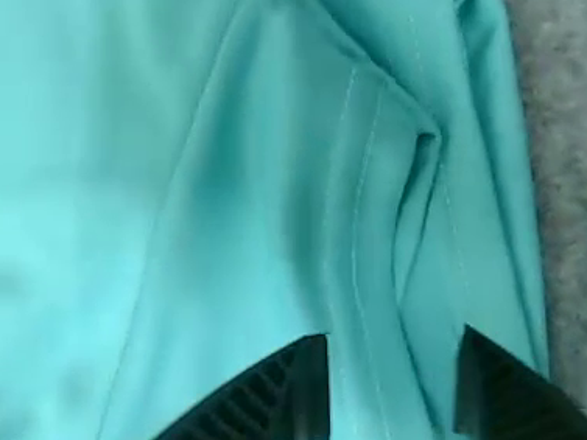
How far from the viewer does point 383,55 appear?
0.447ft

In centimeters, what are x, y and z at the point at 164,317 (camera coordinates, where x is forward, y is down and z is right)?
(14.5, 2.0, -2.6)

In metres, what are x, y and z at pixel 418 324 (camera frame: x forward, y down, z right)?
(0.142, 0.022, 0.026)

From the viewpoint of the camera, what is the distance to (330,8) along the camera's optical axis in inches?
5.43

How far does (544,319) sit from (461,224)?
3.1 centimetres

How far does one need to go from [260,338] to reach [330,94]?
0.169ft

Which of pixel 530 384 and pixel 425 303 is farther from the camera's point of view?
pixel 425 303

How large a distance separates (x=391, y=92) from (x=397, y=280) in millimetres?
38

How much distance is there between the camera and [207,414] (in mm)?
108

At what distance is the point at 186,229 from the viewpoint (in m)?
0.142

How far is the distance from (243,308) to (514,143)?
64 mm

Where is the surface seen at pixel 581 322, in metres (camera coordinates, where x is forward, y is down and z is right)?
(0.152, 0.023, 0.065)

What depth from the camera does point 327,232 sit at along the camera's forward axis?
14.0 cm

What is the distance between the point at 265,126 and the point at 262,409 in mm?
54

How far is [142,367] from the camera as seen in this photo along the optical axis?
5.82 inches

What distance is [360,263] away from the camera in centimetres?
14.1

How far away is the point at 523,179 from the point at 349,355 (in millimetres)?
50

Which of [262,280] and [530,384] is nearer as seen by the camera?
[530,384]

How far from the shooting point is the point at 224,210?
141mm

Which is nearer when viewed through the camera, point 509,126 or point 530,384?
point 530,384

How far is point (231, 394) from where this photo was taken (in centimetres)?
11.4
